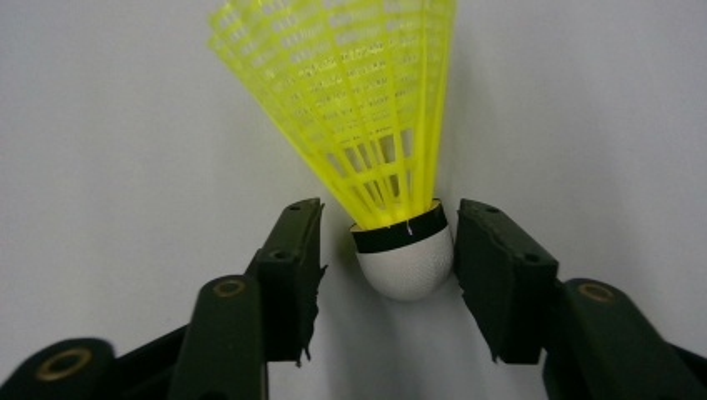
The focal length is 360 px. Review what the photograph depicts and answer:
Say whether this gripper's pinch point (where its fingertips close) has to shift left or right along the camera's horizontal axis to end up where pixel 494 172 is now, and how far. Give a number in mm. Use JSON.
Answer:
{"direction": "right", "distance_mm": 36}

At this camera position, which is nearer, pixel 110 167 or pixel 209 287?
pixel 209 287

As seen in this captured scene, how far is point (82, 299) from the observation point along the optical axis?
112 mm

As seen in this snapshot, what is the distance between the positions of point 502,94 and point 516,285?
0.253 ft

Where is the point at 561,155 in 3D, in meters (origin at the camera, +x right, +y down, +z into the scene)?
(0.067, -0.014, 0.115)

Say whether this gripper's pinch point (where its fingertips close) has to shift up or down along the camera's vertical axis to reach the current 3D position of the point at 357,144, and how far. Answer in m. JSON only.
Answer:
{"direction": "up", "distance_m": 0.020}

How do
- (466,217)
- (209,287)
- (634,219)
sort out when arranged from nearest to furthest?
(209,287) → (466,217) → (634,219)

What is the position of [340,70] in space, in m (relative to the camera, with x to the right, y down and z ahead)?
(-0.002, -0.027, 0.076)

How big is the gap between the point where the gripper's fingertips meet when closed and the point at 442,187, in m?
0.02

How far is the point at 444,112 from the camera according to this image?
0.12 meters

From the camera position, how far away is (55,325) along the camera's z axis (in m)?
0.11

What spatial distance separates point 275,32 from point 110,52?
0.302 feet

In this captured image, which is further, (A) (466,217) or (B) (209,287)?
(A) (466,217)

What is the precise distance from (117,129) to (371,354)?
4.39 inches

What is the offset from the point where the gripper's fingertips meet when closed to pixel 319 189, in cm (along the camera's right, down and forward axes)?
(-2.0, -1.0, 0.4)

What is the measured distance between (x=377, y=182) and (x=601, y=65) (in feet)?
0.31

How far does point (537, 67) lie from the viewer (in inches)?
4.78

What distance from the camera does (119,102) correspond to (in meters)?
0.12

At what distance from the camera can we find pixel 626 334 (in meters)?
0.05

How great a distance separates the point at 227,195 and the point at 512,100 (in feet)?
0.32

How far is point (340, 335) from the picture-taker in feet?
0.35

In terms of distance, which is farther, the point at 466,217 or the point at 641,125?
the point at 641,125

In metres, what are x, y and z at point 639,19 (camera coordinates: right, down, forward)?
(0.099, -0.062, 0.124)

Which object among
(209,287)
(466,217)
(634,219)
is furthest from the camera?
(634,219)

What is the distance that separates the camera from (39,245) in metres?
0.12

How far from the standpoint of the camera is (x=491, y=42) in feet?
0.41

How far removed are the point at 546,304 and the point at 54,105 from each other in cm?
16.0
